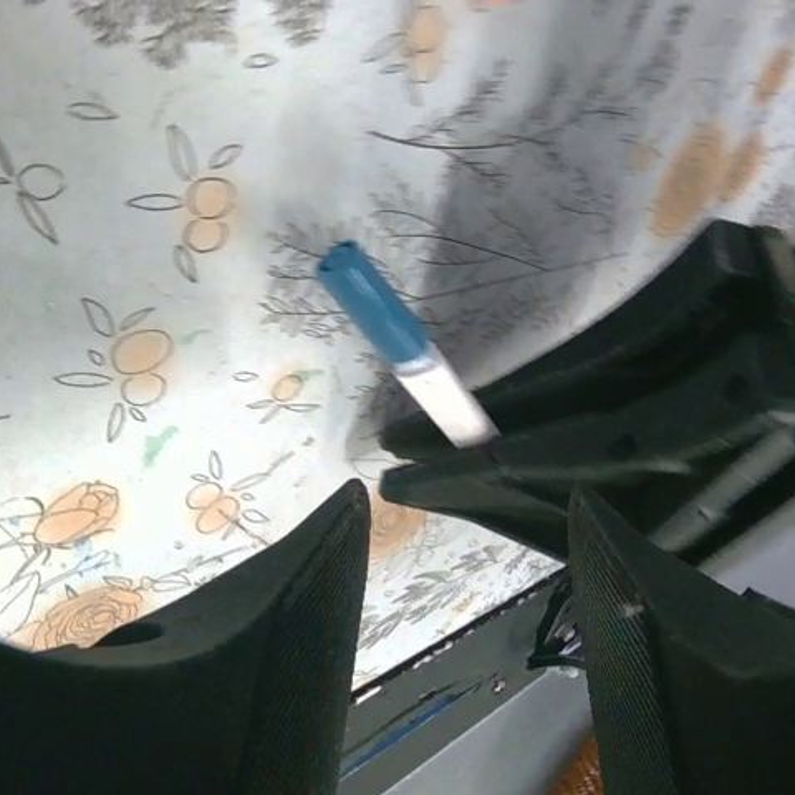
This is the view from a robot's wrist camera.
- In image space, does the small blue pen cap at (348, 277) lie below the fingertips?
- No.
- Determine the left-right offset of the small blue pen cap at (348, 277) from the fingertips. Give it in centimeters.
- 2.6 centimeters to the left.
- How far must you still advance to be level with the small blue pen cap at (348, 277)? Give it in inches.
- 1.5 inches.
